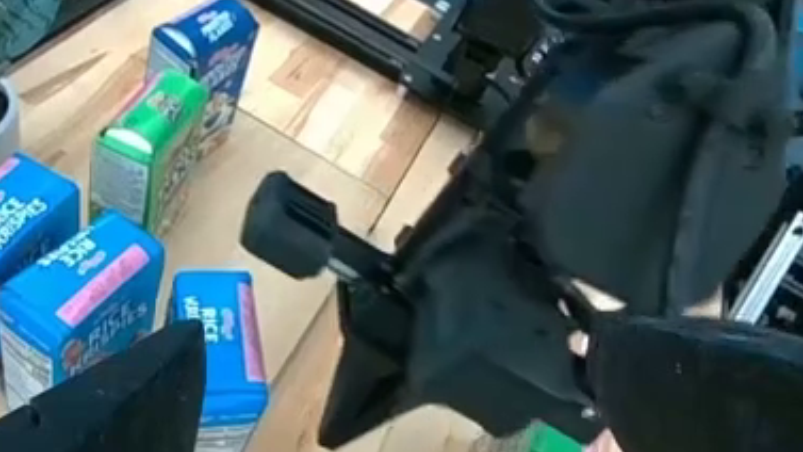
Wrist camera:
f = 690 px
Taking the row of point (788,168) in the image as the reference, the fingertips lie below it.
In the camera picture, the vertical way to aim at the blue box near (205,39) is up.
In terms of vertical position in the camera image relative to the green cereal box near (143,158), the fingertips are further down.
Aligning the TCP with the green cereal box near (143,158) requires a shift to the left.
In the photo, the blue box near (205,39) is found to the left of the gripper.
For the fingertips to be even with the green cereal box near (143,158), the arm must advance 283mm.
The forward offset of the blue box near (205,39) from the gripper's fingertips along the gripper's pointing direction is 379mm.
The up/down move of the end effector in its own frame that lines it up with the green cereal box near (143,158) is 41mm down.
